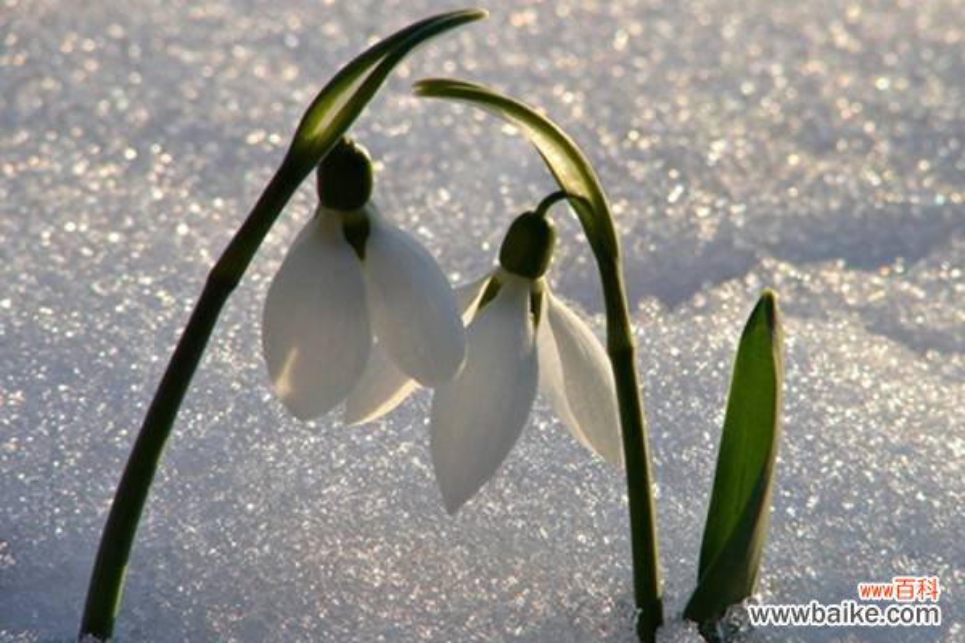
The white petal located at <486, 397> is roughly 9 millimetres across.
Side to side, the width of the drooping flower head located at <507, 370> is about 22 millimetres.
The white petal located at <486, 397> appears at a camera distance of 278 millimetres.
Seen from the camera, the green leaf located at <742, 471> lies at a depth of 295 millimetres.
The range from the camera to the curved green stem located at <219, 290> is 279 millimetres.
The estimated length of the curved green stem located at <219, 290> is 72 millimetres.
The camera is separated from the green flower cap located at <344, 177> by 273 millimetres.
